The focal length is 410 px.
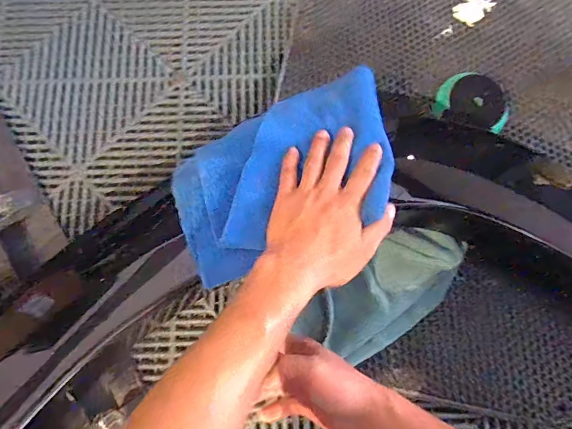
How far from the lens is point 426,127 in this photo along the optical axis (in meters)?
0.570

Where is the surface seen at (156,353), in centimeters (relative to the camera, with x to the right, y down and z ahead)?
(-16.3, 17.4, 52.3)

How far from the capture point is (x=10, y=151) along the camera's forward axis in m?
0.565

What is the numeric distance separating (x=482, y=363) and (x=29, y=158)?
0.658m

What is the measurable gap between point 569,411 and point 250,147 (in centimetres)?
49.1

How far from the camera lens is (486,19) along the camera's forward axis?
59.2 cm

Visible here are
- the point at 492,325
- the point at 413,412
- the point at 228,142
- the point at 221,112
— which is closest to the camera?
the point at 413,412

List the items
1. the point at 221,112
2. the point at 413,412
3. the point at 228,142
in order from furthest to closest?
the point at 221,112 > the point at 228,142 > the point at 413,412

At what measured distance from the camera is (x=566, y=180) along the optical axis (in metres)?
0.555

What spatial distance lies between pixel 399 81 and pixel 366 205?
10.93 inches

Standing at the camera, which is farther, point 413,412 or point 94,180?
point 94,180

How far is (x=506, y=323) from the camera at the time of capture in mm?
512

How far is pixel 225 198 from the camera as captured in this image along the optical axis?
0.418 m

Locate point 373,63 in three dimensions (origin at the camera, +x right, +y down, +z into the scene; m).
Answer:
(0.128, -0.222, 0.583)

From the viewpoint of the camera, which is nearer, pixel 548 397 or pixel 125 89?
pixel 548 397

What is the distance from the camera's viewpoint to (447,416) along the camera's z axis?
1.652 feet

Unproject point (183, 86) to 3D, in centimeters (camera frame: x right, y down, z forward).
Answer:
(-15.1, -18.8, 58.7)

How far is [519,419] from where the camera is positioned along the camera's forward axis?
0.500 m

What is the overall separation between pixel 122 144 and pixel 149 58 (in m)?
0.137

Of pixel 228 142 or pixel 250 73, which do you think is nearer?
pixel 228 142

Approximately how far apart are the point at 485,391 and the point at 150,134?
0.552m

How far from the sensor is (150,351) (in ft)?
1.718

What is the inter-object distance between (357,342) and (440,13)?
1.596 feet
